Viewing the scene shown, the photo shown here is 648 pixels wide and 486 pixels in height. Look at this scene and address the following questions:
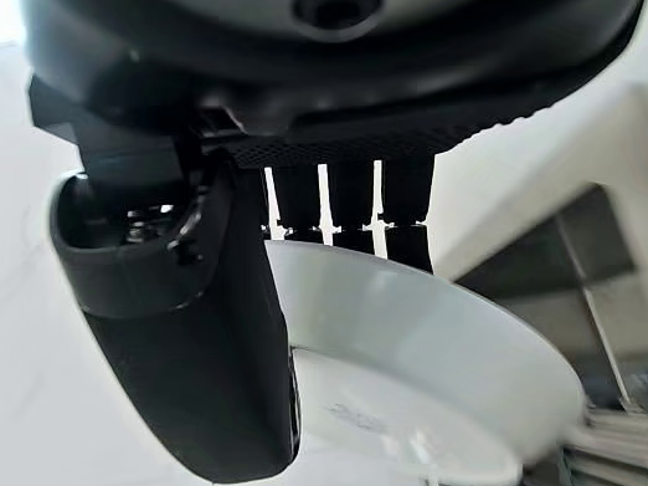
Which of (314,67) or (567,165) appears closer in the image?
(314,67)

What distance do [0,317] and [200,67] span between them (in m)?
0.694

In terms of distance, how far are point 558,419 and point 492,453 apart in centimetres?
2.4

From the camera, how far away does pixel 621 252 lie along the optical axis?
16.4 cm

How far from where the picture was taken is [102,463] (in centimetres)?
47.0

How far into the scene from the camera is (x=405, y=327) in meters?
0.108

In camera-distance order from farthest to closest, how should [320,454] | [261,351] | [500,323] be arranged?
[320,454], [500,323], [261,351]

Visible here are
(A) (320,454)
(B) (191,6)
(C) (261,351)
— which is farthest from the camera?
(A) (320,454)

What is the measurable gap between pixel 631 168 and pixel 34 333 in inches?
26.81

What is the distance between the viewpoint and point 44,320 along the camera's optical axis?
0.529 meters

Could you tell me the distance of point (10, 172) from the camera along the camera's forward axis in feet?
2.021

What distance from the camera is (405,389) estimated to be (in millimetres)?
110

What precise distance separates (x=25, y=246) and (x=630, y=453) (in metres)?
0.739

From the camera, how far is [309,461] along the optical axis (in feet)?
1.558

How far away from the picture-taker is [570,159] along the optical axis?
0.179 m

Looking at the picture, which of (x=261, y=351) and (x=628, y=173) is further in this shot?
(x=628, y=173)

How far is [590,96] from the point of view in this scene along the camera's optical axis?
0.169m

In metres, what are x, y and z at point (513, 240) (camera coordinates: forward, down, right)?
(0.222, -0.001, 0.107)

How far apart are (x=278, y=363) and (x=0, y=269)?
2.300 feet

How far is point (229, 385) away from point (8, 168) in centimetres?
78.8

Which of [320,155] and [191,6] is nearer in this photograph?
[191,6]

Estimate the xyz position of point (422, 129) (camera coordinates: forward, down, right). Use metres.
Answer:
(0.065, -0.019, 0.016)

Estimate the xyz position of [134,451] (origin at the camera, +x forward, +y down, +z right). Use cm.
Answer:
(47.4, 28.0, -25.3)
